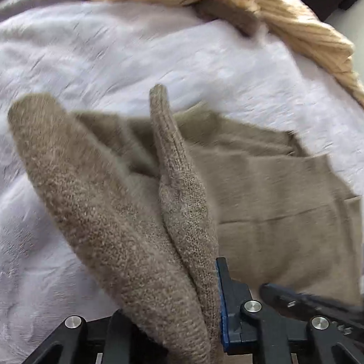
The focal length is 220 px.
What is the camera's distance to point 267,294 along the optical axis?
0.165m

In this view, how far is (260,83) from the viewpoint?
31.4 cm

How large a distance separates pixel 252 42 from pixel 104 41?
0.274 meters

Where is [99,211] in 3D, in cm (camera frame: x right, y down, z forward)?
(-2.7, 0.9, 6.7)

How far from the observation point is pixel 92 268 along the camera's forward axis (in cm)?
6.2

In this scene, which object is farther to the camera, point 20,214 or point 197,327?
point 20,214

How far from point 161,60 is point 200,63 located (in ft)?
0.169

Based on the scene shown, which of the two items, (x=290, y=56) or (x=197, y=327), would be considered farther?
(x=290, y=56)

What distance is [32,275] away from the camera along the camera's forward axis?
0.469ft

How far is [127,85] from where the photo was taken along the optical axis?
0.778ft

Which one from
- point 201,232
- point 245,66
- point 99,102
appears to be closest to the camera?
point 201,232

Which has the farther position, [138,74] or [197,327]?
[138,74]

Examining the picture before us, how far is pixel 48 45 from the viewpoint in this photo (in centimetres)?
21.6

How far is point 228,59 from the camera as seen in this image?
29.5 centimetres

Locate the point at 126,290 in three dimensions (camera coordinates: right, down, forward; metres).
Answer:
(-0.018, 0.033, 0.061)

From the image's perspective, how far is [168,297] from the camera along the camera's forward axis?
0.065m

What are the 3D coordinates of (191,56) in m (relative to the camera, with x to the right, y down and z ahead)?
(0.010, -0.175, 0.271)

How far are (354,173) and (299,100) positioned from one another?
0.197m

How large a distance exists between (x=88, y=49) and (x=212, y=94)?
0.180m

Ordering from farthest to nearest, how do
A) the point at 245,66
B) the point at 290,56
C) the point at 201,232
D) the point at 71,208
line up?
1. the point at 290,56
2. the point at 245,66
3. the point at 201,232
4. the point at 71,208

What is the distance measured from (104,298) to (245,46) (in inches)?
16.81

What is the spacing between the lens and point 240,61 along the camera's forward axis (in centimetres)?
31.1

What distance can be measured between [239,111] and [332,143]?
0.764ft
